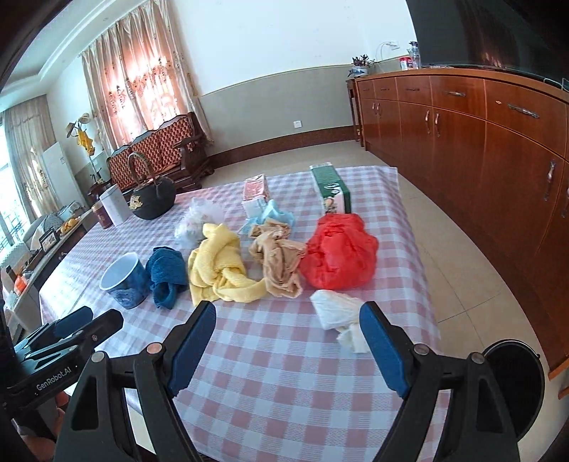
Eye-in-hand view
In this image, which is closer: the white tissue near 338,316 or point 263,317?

the white tissue near 338,316

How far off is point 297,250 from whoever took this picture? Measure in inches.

approximately 8.1 in

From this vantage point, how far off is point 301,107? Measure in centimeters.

approximately 216.7 cm

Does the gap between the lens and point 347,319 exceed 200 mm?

no

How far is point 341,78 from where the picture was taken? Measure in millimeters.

approximately 1895 mm

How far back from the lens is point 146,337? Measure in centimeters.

approximately 20.7 cm

